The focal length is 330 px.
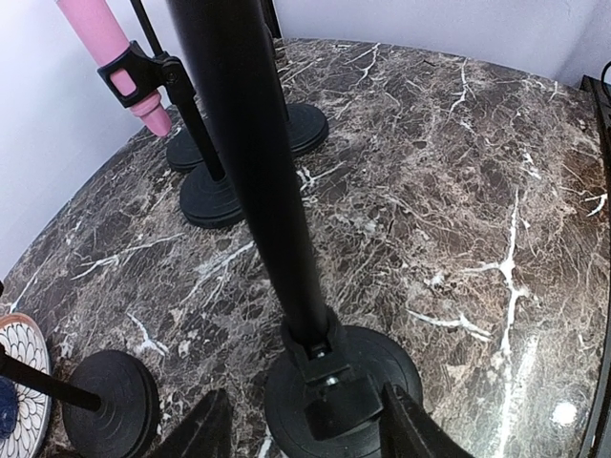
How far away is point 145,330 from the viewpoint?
280 millimetres

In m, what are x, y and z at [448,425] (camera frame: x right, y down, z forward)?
(0.105, 0.136, 0.184)

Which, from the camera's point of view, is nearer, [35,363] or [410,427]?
[410,427]

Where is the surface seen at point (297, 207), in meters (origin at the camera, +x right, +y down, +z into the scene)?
(0.000, -0.004, 0.056)

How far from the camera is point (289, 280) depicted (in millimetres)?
68

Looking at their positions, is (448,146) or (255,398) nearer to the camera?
(255,398)

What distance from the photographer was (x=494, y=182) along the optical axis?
301 millimetres

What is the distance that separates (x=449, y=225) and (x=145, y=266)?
1.025ft

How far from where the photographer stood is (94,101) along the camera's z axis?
0.458m

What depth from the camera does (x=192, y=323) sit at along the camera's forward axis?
0.906ft

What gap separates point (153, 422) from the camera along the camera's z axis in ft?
0.714

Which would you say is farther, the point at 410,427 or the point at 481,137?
the point at 481,137

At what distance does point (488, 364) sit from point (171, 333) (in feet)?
0.877

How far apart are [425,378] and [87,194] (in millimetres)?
518

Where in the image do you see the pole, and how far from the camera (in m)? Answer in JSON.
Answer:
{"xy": [258, 162], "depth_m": 0.046}

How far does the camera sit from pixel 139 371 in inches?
9.51

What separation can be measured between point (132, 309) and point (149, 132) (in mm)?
343

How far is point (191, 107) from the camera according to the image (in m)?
0.275
